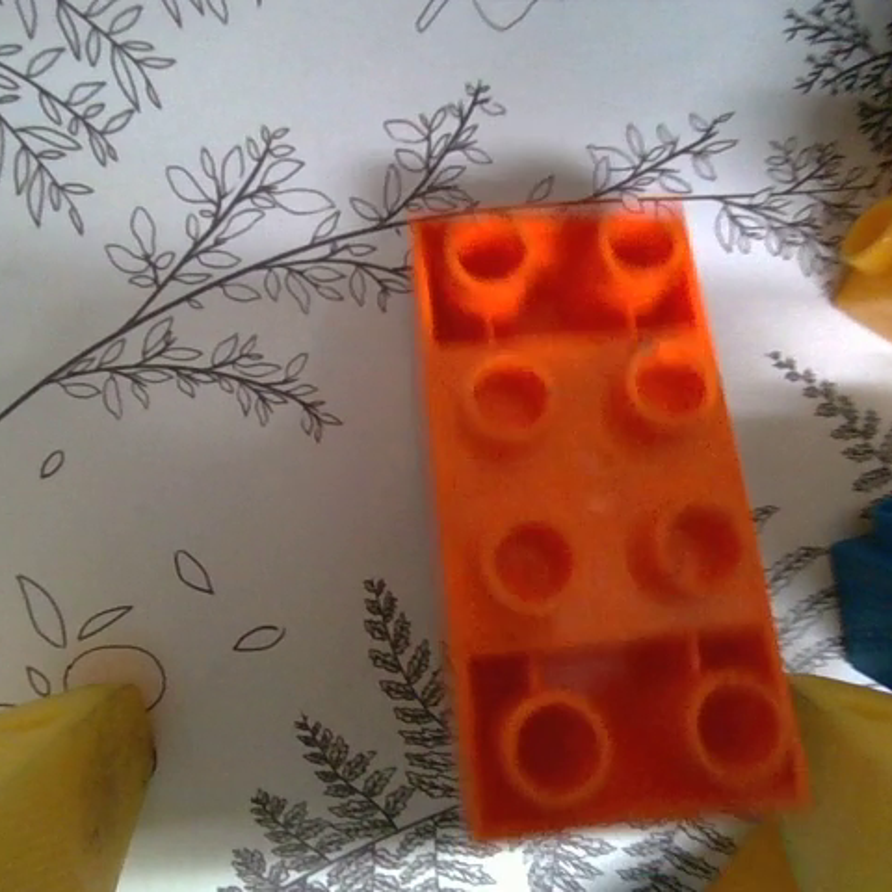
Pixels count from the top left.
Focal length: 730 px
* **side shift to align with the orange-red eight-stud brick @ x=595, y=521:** Right: 0.015 m.
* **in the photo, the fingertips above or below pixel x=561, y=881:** Above.
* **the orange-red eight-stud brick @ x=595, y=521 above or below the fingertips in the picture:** Above.
